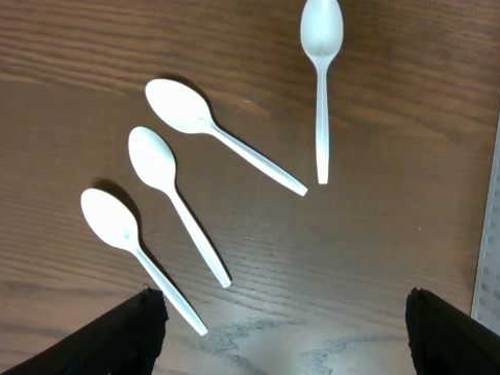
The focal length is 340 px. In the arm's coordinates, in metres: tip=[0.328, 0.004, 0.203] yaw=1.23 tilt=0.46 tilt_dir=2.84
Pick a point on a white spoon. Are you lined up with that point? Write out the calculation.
White spoon: pixel (322, 24)
Where the gripper would land: (285, 226)
Offset right in the image ~ 0.031 m
Offset up in the image ~ 0.176 m
Image right, in the arm's axes = (cos(yaw), sin(yaw)) = (cos(1.23), sin(1.23)) = (0.334, 0.942)
Image up, in the arm's axes = (-sin(yaw), cos(yaw)) = (-0.942, 0.334)
Move = offset right * image right + offset up * image up = 0.031 * (0.334, 0.942) + 0.176 * (-0.942, 0.334) = (-0.155, 0.088) m
Goal = tip + move = (0.328, 0.004) + (-0.155, 0.088) = (0.173, 0.092) m
Distance to move = sqrt((-0.155)**2 + 0.088**2) = 0.178 m
Lined up (within 0.02 m)? 0.178 >= 0.02, so no
